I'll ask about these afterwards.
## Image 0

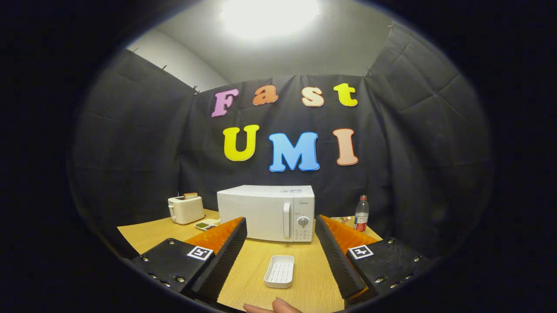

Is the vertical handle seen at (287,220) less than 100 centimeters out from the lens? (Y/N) Y.
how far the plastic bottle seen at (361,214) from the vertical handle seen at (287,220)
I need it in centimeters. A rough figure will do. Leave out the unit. 30
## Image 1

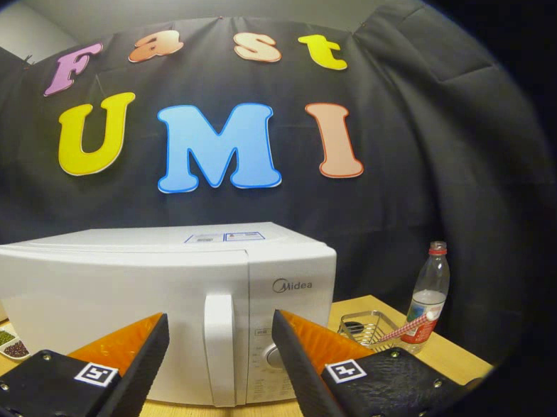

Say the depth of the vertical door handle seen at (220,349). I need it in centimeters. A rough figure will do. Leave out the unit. 13
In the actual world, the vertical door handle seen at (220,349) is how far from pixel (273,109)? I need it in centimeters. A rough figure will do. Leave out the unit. 70
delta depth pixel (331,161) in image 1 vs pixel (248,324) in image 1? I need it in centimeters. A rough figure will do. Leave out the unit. 51
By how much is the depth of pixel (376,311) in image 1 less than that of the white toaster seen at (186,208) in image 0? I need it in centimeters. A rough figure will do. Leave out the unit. 29
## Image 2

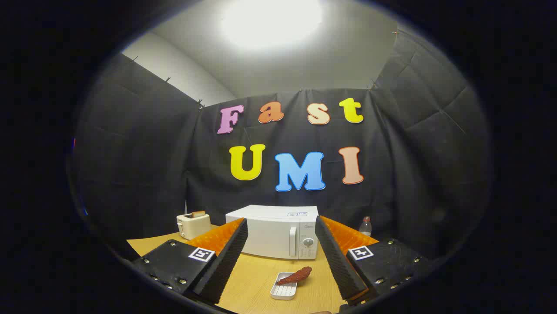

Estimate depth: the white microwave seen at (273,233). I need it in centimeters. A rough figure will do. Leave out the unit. 49
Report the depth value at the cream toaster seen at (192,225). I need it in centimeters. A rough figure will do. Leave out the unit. 59
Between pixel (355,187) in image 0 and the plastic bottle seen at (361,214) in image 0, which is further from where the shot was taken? pixel (355,187) in image 0
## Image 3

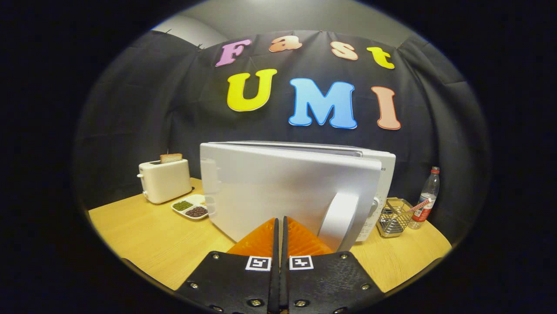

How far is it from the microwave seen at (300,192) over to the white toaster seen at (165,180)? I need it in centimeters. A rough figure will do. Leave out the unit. 50
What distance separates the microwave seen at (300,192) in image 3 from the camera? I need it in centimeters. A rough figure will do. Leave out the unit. 14
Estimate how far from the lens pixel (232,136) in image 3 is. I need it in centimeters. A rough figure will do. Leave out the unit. 72
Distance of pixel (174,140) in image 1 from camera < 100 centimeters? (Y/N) Y.
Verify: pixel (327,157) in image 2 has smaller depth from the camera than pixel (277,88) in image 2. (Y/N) Y.
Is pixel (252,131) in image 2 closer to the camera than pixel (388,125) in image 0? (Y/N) N.
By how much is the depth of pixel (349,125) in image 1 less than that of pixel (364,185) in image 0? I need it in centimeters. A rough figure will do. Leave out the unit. 12
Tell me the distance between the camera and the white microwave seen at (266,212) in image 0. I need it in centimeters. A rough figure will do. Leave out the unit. 50
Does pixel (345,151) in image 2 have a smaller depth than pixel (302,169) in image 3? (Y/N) N.
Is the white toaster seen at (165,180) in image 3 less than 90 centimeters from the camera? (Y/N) Y.
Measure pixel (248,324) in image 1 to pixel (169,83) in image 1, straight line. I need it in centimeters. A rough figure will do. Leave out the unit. 79
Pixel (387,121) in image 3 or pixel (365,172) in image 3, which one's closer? pixel (365,172) in image 3
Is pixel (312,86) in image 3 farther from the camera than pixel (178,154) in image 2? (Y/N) N.
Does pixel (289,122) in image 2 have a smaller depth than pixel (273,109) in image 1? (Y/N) N.
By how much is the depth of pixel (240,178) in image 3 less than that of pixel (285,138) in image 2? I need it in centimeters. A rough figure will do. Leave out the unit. 87
